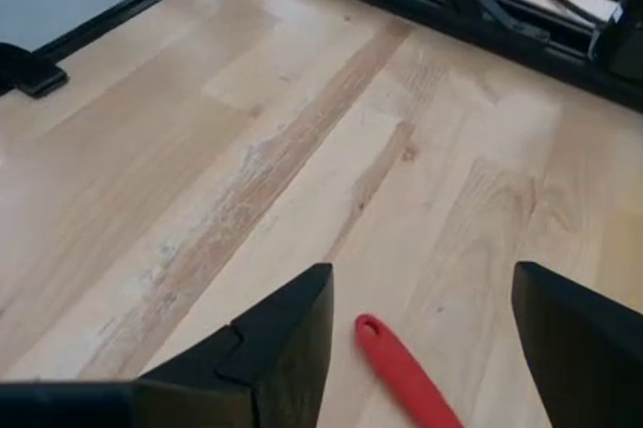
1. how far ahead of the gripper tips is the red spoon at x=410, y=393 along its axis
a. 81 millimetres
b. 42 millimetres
a.
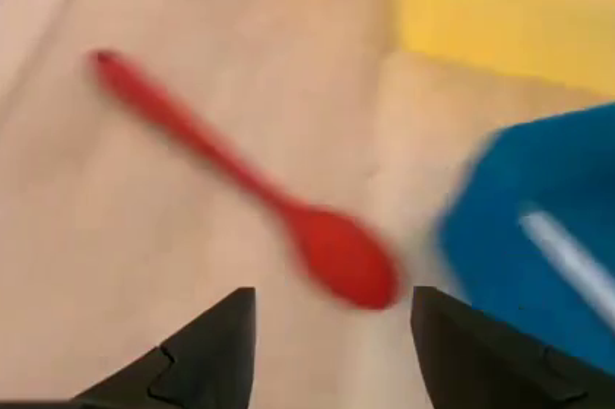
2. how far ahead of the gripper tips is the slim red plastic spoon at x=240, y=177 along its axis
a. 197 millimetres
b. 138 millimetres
b.
